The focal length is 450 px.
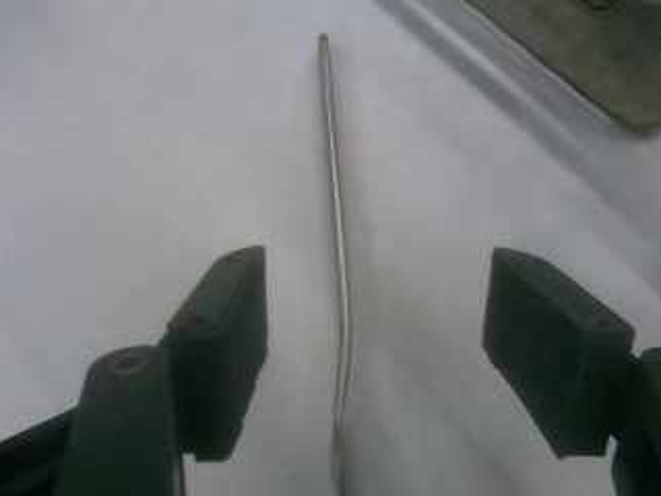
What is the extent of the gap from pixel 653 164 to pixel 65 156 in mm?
209

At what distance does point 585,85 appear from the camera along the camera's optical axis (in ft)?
0.49

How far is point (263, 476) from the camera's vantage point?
0.453ft

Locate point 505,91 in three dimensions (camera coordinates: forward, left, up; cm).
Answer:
(15.9, -6.2, 5.6)

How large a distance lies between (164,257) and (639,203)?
16.1cm

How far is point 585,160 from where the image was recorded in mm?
151

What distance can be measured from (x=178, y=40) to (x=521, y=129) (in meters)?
0.13

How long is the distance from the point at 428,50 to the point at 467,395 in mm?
122

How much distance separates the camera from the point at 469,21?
16.6 centimetres

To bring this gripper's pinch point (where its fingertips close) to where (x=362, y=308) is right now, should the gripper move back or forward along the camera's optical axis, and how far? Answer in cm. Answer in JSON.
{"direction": "forward", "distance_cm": 3.5}

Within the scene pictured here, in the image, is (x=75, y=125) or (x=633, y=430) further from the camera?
(x=75, y=125)

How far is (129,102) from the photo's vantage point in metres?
0.17

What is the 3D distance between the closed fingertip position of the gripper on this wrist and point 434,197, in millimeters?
54

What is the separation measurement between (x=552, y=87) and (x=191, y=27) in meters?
0.14

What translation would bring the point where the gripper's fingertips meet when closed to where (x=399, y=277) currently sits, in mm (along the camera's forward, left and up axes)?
(36, -13, -3)

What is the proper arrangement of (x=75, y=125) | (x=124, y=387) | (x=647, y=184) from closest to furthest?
(x=124, y=387)
(x=647, y=184)
(x=75, y=125)

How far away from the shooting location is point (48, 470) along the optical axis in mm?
62

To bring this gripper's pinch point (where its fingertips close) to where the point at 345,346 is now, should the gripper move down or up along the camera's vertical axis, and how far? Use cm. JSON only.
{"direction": "down", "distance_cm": 2.5}

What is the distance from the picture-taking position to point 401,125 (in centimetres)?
16.0

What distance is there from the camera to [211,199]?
160 millimetres

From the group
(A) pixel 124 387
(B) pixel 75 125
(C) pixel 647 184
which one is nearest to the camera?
(A) pixel 124 387

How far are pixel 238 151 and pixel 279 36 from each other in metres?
0.05

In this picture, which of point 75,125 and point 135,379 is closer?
point 135,379

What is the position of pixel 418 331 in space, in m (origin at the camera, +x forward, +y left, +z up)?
(0.143, -0.028, -0.027)

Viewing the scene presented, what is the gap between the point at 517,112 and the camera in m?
0.16

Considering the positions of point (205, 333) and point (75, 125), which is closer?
point (205, 333)

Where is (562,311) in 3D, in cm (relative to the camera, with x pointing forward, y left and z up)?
(7.4, -3.9, -1.0)
